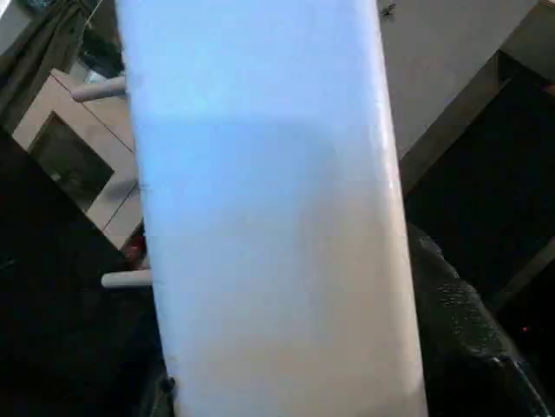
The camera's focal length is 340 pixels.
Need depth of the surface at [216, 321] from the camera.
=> 7.0 cm.
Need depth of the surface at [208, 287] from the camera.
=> 7.0 cm.
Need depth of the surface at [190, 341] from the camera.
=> 7.0 cm.
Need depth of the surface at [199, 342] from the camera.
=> 7.0 cm.
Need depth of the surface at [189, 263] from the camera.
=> 7.0 cm.
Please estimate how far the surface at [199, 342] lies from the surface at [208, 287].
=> 1.2 cm.
